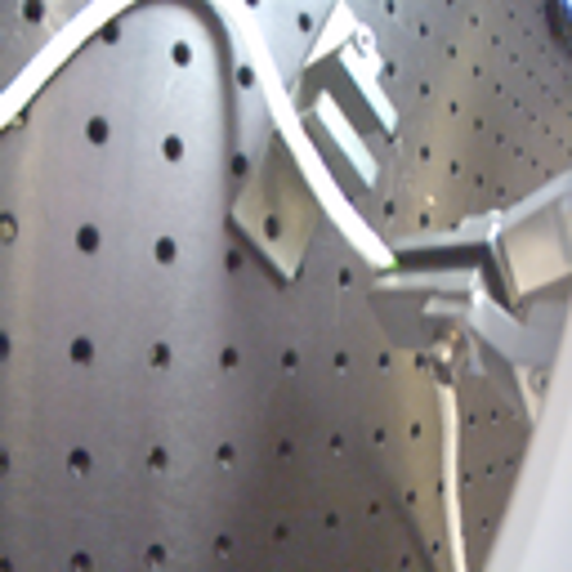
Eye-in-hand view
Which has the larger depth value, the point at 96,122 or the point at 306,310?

The point at 306,310

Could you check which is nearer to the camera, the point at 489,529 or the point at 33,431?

The point at 33,431

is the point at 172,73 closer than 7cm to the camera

No

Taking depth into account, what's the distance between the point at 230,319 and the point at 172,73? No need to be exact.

~6cm

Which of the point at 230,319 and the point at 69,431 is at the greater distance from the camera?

The point at 230,319

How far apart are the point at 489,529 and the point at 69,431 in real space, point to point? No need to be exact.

~22cm

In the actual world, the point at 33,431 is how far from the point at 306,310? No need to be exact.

~9cm

